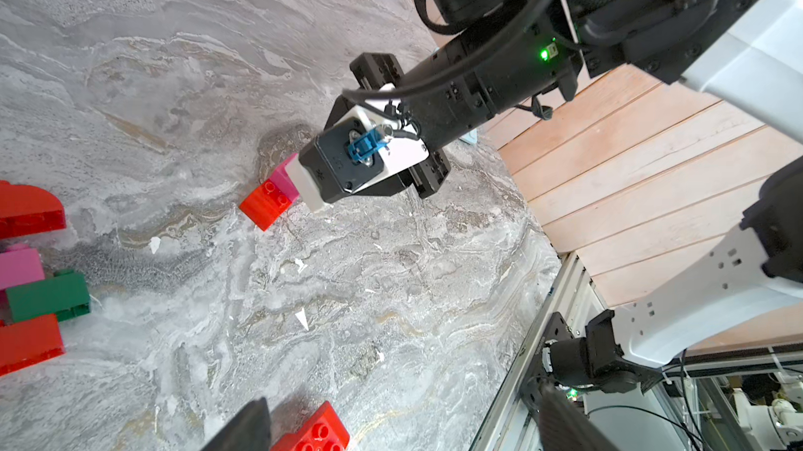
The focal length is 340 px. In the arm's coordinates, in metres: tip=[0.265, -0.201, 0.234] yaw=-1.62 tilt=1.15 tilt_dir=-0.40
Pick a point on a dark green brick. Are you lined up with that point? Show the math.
Dark green brick: at (56, 295)
Going straight down, the gripper lands at: (223, 432)
Gap right in the image ≈ -0.113 m
Gap up in the image ≈ 0.062 m
Image right, in the arm's axes = (cos(yaw), sin(yaw)) = (cos(-1.62), sin(-1.62)) = (-0.049, -0.999)
Image up, in the arm's axes = (-sin(yaw), cos(yaw)) = (0.999, -0.049)
Move = gap right × image right + gap up × image up = -0.113 × (-0.049, -0.999) + 0.062 × (0.999, -0.049) = (0.067, 0.110) m
Target = tip + move = (0.265, -0.201) + (0.067, 0.110) = (0.332, -0.091) m
Distance to move = √(0.067² + 0.110²) = 0.129 m
Lined up (within 0.02 m)? 0.129 ≥ 0.02, so no
